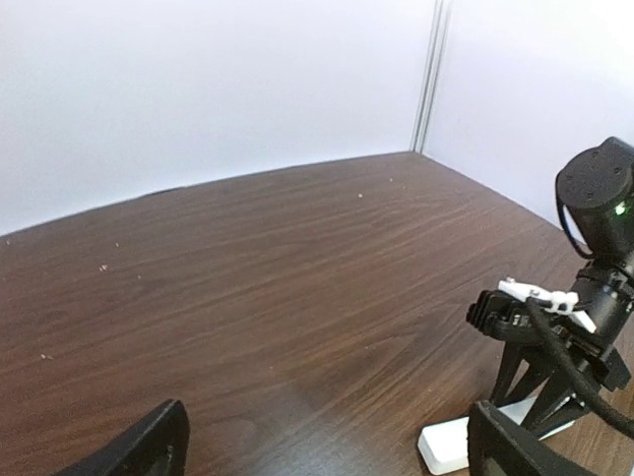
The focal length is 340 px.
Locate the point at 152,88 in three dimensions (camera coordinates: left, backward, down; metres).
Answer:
(0.265, -0.476, -0.241)

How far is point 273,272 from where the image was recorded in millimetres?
390

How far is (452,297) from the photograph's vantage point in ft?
1.23

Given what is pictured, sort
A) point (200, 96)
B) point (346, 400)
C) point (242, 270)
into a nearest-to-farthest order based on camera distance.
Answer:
point (346, 400) < point (242, 270) < point (200, 96)

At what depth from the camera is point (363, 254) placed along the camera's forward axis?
435mm

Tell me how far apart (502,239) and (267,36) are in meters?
0.54

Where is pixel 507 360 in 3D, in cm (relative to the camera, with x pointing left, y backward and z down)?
(-15.2, -23.1, 9.7)

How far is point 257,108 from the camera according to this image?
0.60 metres

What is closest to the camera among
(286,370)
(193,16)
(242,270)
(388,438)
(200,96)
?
(388,438)

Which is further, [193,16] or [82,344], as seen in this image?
[193,16]

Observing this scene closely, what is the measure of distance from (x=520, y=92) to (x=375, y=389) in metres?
0.71

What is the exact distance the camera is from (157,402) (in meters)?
0.23

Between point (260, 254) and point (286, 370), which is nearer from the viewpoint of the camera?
point (286, 370)

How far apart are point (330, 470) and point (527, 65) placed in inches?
32.00

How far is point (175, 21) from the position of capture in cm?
44.2

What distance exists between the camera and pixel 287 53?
579 mm

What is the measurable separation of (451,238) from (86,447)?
512mm

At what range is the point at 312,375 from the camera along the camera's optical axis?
27.4 cm

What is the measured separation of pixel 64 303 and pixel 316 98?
1.893ft

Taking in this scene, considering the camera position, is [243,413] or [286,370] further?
[286,370]

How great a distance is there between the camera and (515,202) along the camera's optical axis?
648mm

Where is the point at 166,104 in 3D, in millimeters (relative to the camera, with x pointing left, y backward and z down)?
(250, -501, -222)

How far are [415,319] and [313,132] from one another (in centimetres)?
48.3
